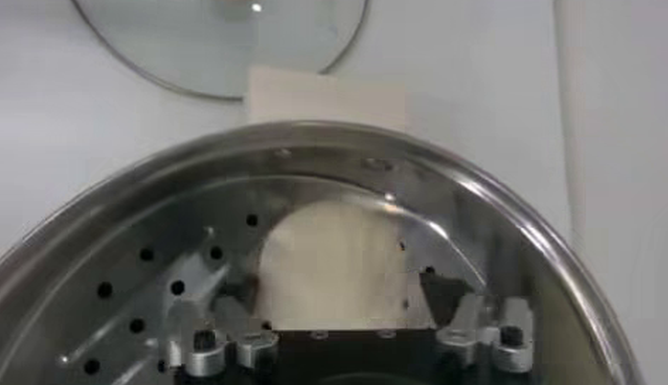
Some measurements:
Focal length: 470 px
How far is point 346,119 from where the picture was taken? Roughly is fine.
22 centimeters
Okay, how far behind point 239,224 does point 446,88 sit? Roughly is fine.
23 centimeters
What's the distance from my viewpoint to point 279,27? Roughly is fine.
43 centimeters
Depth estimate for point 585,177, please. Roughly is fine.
50 centimeters
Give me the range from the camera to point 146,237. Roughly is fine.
23 centimeters
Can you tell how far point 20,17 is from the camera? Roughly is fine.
37 centimeters
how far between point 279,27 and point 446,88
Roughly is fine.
18 centimeters
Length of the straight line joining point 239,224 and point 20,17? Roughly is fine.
29 centimeters
